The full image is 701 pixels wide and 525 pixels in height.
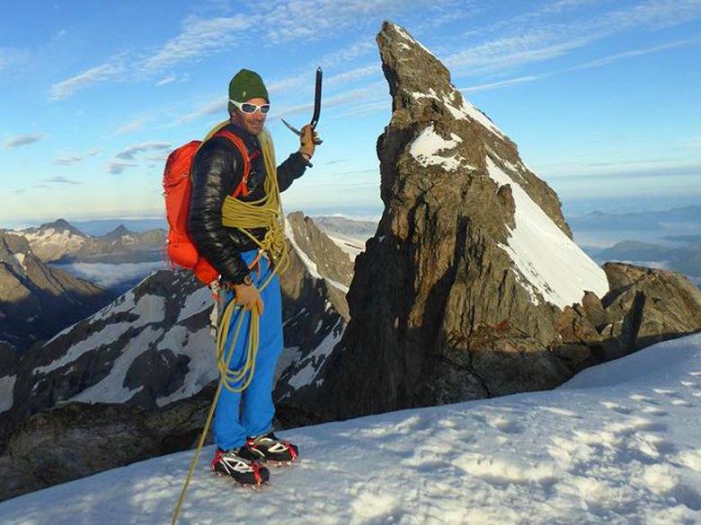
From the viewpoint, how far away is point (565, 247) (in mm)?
35000

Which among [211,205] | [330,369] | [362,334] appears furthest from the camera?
[330,369]

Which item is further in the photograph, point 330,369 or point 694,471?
point 330,369

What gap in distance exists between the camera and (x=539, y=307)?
2342cm

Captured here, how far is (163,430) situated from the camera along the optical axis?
1716 centimetres

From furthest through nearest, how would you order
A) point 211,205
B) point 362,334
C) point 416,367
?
point 362,334
point 416,367
point 211,205

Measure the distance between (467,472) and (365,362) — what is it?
97.5 ft

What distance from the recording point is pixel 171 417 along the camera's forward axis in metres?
17.8

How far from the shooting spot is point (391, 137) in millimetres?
39125

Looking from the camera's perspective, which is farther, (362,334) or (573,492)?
(362,334)

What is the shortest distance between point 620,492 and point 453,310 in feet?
66.9

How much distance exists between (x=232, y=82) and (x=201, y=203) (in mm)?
1683

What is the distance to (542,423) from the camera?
6840 mm

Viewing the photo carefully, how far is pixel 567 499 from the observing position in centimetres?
516

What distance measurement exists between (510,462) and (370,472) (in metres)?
1.71

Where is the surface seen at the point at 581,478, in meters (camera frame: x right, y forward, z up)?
(2.64, 5.48, -2.47)

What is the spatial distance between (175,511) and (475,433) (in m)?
3.87

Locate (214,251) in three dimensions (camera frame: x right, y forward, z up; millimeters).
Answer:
(-1513, 5332, 120)

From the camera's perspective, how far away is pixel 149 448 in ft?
54.7

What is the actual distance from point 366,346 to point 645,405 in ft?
92.5

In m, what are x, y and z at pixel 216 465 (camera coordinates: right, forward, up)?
(-1.58, 5.66, -2.40)

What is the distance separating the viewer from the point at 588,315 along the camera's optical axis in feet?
80.8

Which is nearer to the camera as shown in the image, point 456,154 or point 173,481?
point 173,481
